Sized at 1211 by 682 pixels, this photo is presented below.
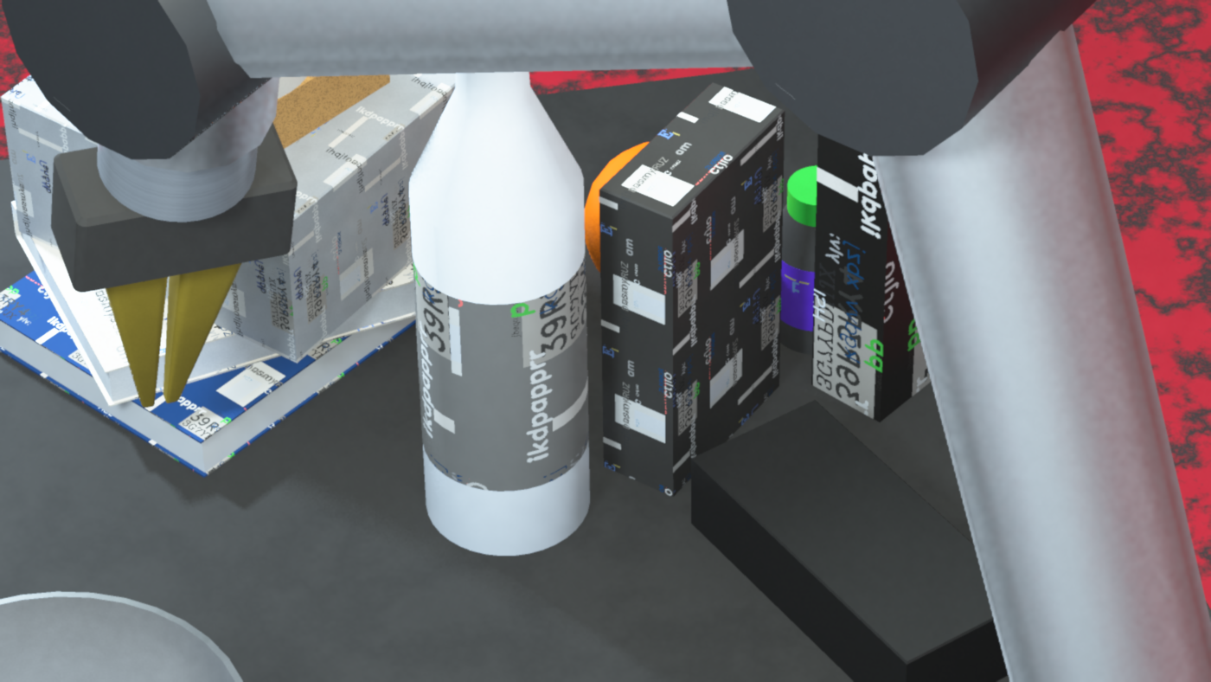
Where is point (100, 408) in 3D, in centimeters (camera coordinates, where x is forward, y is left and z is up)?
(199.0, 24.0, -3.2)

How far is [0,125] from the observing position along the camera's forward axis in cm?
330.1

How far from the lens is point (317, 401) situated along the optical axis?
199.3cm

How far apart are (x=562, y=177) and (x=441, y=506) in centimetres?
19.2

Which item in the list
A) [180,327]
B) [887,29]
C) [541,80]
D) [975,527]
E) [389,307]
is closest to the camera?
[887,29]

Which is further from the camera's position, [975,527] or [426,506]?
[426,506]

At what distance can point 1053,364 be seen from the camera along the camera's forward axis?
1469 mm

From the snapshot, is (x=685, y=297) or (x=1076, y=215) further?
(x=685, y=297)

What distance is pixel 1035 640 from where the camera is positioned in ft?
5.043

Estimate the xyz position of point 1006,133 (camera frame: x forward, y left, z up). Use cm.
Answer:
(142.4, -13.6, 7.0)

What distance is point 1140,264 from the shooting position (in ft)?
10.347

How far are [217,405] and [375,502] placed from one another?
8.9cm

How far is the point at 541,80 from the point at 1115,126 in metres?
0.456

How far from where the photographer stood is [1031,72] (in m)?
1.418

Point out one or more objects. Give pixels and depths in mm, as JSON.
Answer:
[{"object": "box", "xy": [691, 286], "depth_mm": 1872}]

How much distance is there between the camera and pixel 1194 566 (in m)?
1.550

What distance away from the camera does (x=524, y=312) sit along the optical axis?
71.59 inches

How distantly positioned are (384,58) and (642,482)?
423 mm
